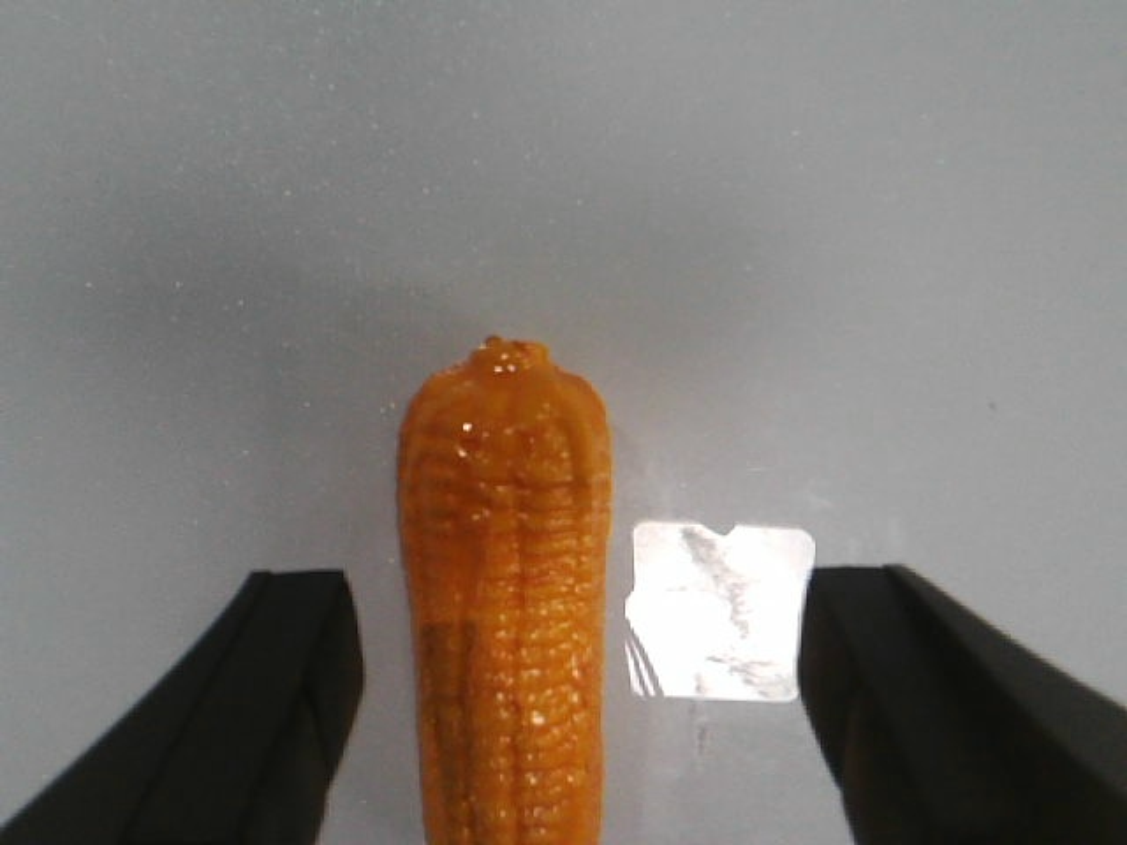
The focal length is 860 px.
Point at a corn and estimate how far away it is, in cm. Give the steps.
Pixel: (502, 439)
Edges: (409, 591), (603, 591)
Size in the image = 603 - 409 = 194 px
Real size ≈ 3.9 cm
Distance from the camera = focal length × real size / size in the image = 860 × 3.9 / 194 = 17.3 cm
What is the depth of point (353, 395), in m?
0.205
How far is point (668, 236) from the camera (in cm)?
20.2
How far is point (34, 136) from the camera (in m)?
0.199
